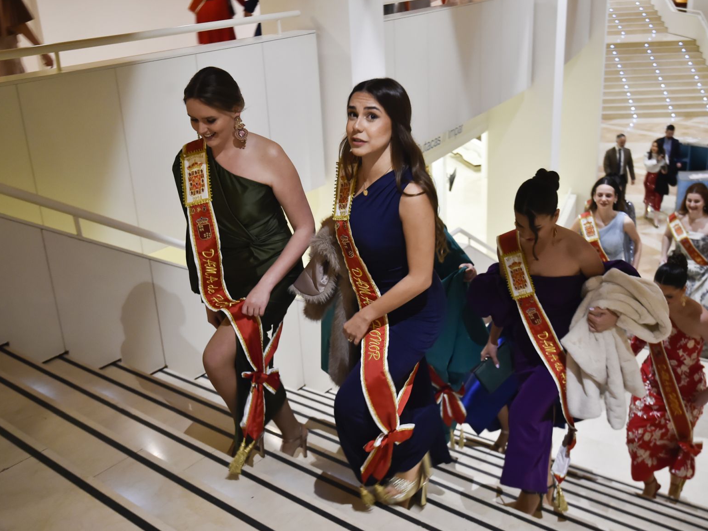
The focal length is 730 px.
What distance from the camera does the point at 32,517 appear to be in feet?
8.12

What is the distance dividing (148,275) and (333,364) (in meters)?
1.65

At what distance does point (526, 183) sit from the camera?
2894mm

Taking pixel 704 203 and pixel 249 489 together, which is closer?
pixel 249 489

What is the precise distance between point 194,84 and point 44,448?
5.04 ft

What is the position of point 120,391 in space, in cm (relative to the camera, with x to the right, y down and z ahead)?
(-125, 67, 393)

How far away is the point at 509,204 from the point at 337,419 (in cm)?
872

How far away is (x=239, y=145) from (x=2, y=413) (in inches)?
65.2

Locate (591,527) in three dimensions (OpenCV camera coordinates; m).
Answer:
(1.09, 1.20, 3.32)

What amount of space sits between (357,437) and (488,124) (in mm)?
9087

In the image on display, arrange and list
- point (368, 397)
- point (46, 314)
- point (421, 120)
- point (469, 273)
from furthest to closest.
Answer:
point (421, 120) > point (46, 314) > point (469, 273) > point (368, 397)

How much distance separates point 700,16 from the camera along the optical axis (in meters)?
21.7

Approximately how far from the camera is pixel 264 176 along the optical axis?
2794 mm

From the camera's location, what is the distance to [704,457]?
5438 mm

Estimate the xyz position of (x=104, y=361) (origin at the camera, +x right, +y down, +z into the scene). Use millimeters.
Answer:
(-1447, 556, 4256)

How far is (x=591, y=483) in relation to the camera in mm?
4438

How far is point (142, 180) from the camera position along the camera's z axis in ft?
15.4

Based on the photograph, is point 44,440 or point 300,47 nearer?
point 44,440

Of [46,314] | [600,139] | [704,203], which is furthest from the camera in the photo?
[600,139]

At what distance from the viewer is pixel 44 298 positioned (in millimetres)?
3939

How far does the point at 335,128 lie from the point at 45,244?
2715 millimetres

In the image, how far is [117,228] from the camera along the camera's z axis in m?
3.85

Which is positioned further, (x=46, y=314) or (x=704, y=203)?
(x=704, y=203)
